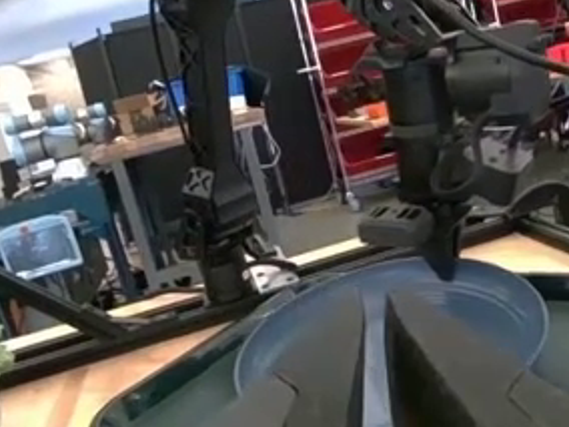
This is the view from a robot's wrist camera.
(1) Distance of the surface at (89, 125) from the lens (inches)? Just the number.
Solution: 113.6
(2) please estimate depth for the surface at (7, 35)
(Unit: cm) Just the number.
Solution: 488.1
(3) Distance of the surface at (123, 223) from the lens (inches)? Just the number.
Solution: 117.1
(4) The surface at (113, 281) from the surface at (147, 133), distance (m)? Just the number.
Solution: 0.742
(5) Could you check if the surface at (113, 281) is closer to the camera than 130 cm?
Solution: nope
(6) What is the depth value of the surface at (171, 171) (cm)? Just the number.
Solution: 304.7
